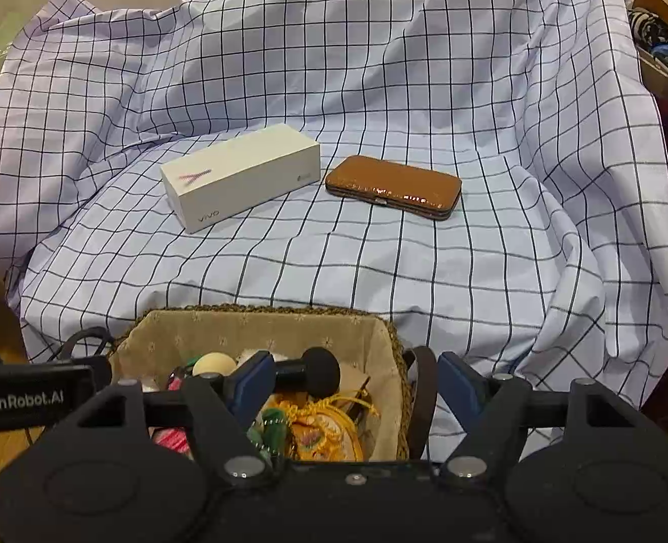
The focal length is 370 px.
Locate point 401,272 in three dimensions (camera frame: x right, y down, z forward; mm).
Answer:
(60, 0, 335)

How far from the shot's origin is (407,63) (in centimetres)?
50.3

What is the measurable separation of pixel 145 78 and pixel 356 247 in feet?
1.774

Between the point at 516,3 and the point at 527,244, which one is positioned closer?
the point at 527,244

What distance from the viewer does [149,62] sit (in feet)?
1.859

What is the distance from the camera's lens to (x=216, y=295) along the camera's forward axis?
0.328m

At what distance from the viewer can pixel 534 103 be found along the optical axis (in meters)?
0.421

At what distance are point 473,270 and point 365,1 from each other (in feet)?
1.459

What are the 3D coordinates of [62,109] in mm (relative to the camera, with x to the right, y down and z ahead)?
(-420, -243, 432)

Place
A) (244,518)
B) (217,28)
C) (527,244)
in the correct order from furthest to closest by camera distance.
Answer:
(217,28), (527,244), (244,518)

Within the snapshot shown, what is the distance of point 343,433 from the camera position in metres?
0.227

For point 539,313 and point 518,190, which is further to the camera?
point 518,190

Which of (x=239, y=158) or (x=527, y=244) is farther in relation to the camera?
(x=239, y=158)

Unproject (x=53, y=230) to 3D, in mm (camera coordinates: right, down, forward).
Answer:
(-387, -54, 415)

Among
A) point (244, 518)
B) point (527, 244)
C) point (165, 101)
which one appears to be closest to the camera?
point (244, 518)

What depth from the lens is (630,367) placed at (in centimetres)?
27.0

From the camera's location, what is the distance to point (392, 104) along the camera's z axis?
0.550m

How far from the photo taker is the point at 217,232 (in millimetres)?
400

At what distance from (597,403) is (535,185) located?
1.226 feet

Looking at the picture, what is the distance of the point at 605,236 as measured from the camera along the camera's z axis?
0.979 feet

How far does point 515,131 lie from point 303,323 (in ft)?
1.342

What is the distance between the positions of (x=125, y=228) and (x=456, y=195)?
1.285 feet

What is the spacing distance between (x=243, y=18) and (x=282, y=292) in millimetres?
453
